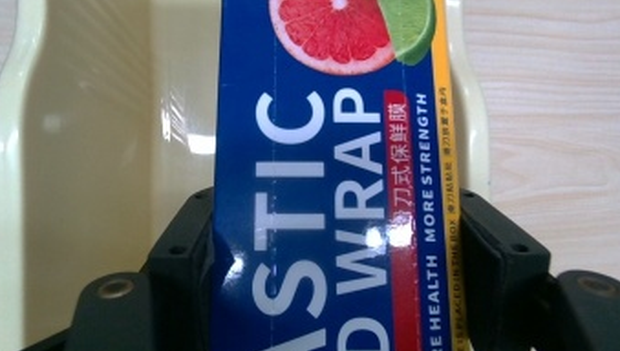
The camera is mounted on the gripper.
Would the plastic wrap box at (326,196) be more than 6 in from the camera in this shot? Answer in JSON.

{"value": false}

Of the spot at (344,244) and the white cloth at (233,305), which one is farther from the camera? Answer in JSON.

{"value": null}

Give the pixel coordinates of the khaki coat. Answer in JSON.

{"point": null}

